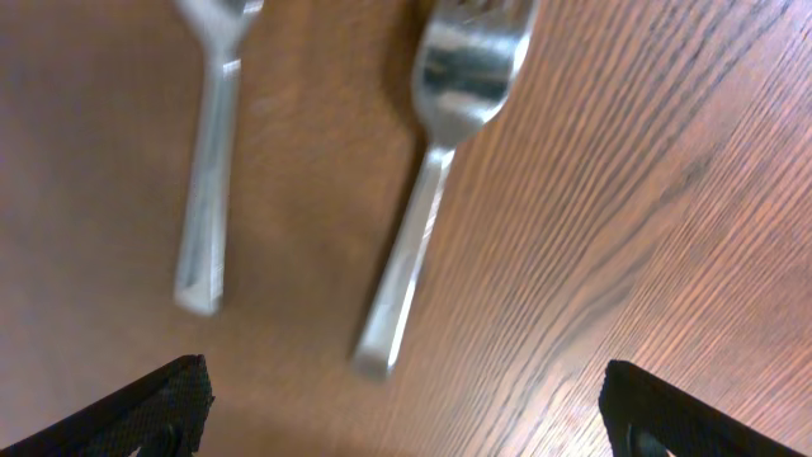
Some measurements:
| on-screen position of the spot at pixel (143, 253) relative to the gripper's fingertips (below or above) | above |
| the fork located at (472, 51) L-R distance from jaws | 20 millimetres to the right |
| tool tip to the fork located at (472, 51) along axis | 57 millimetres |
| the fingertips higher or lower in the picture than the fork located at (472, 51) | lower |
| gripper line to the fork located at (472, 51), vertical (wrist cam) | 68 millimetres up |
